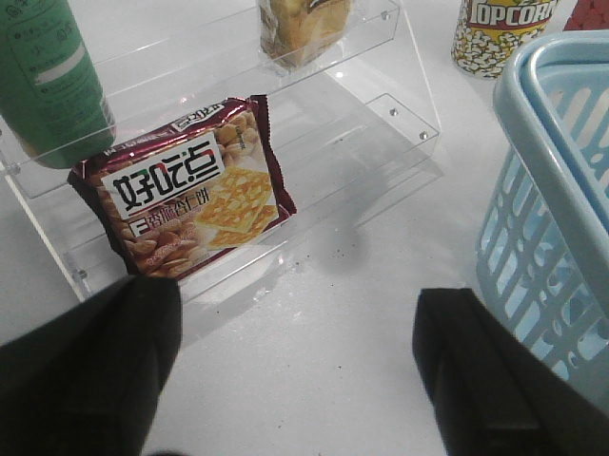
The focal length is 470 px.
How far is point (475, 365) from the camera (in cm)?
8.2
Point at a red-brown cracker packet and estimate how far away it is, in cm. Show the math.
Position in the image: (186, 192)
Endpoints: (107, 231), (271, 152)
Size in the image = sqrt((271 - 107)^2 + (231 - 152)^2) = 182 px
Actual size: about 13.4 cm
Depth = focal length * actual size / size in the image = 470 * 13.4 / 182 = 34.6 cm
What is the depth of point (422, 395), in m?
0.339
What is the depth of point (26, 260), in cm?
40.6
